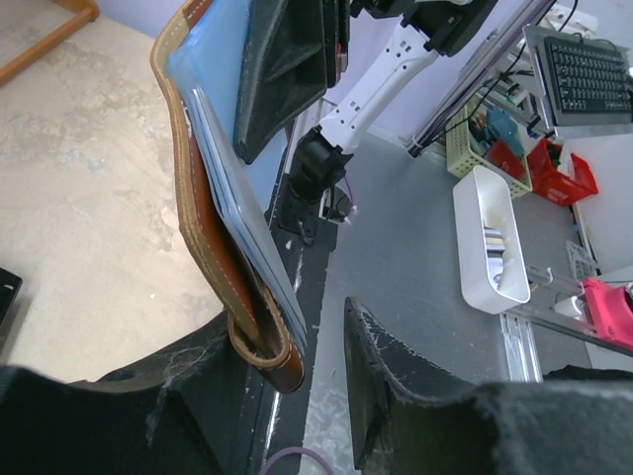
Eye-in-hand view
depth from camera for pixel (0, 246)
0.475 m

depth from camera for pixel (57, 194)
0.537 m

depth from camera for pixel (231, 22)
0.147 m

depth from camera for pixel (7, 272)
0.426 m

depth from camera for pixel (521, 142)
1.022 m

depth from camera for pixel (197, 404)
0.077 m

